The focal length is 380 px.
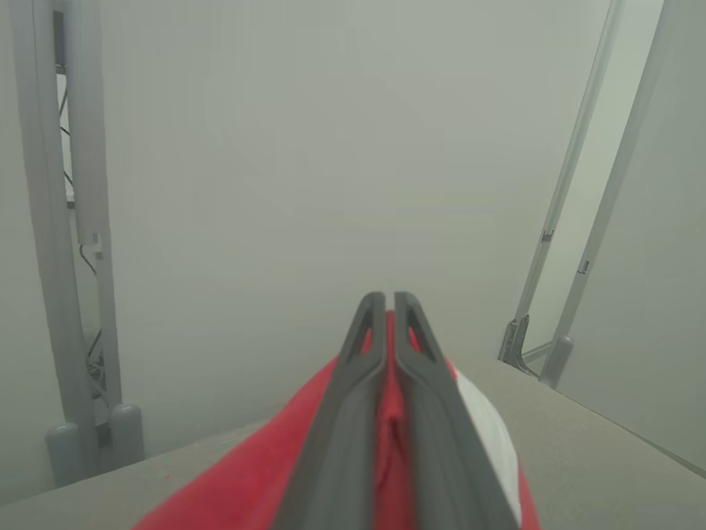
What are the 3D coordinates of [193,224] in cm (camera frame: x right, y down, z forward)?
(-21.4, -5.4, 54.7)

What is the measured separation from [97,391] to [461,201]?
2.369 feet

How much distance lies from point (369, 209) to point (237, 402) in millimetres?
408

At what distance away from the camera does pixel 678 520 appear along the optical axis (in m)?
0.369

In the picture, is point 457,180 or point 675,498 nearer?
point 675,498

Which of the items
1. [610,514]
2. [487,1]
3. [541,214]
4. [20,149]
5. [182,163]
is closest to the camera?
[610,514]

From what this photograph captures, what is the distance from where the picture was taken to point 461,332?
3.242 feet

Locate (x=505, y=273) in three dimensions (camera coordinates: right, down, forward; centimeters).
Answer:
(41.2, 2.3, 100.8)

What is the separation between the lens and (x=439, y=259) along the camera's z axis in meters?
0.855

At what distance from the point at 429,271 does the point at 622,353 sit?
555 millimetres

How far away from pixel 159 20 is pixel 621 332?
1.094m

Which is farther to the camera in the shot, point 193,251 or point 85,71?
point 193,251

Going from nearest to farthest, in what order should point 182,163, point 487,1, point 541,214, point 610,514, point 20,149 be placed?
point 610,514 < point 20,149 < point 182,163 < point 487,1 < point 541,214

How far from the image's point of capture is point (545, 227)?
1.022m

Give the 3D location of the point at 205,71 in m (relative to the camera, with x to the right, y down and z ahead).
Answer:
(-0.181, -0.239, 0.498)

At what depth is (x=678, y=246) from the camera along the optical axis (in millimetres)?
786

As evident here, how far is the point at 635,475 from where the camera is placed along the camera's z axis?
0.430 meters

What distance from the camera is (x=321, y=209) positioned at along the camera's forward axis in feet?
2.144

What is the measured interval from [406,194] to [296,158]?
237 mm

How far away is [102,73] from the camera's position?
0.443 metres

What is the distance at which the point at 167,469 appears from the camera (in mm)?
377

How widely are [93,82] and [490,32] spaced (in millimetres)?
658

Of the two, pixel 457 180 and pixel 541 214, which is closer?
pixel 457 180
